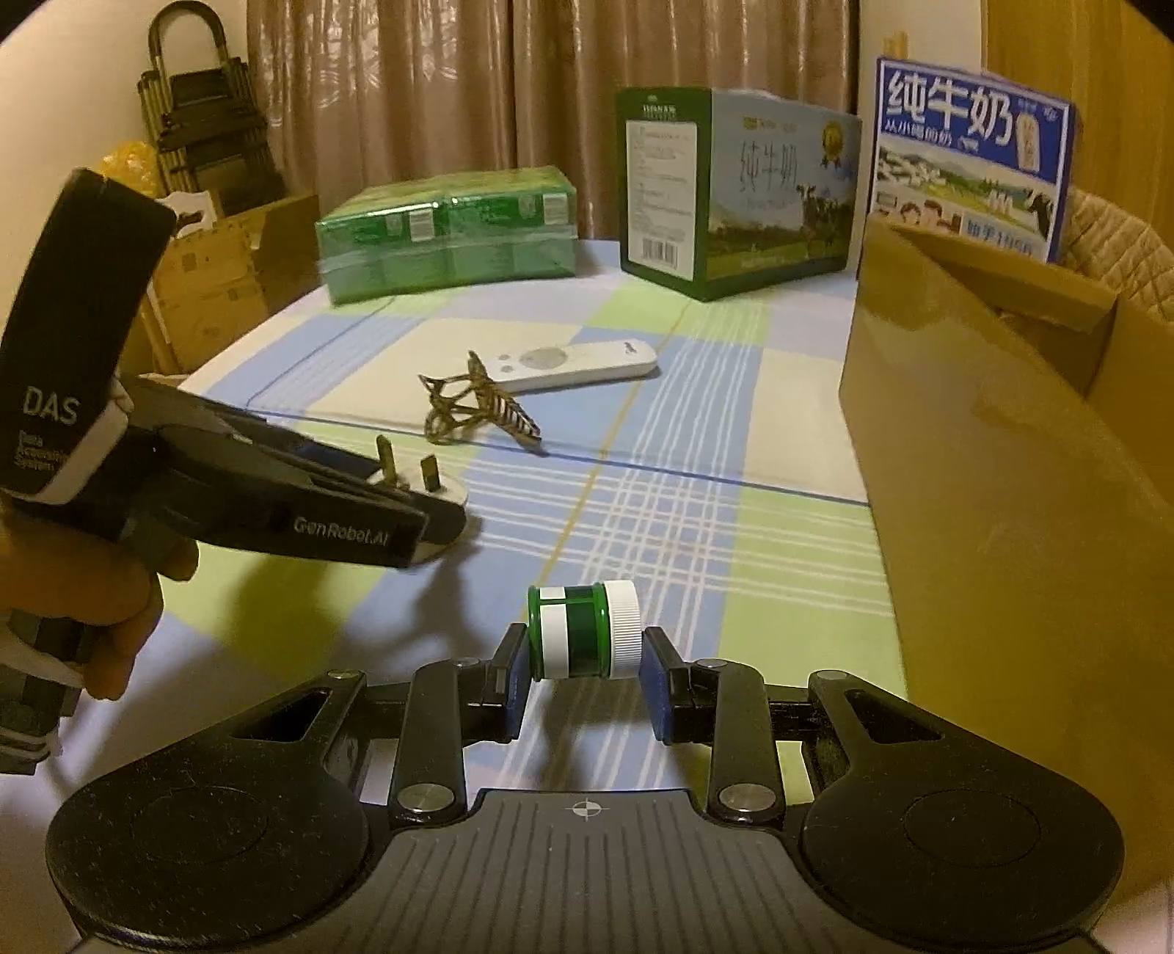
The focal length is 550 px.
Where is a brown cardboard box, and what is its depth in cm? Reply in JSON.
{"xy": [1021, 481], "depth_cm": 11.1}
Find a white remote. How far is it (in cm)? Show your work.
Location: (564, 365)
Edge pixels: (488, 374), (656, 355)
Size in the image = sqrt((656 - 488)^2 + (374 - 355)^2) = 169 px
Actual size: about 11.2 cm
Depth = focal length * actual size / size in the image = 550 * 11.2 / 169 = 36.4 cm
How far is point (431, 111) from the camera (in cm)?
122.1
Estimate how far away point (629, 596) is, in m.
0.147
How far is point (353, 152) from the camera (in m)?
1.344
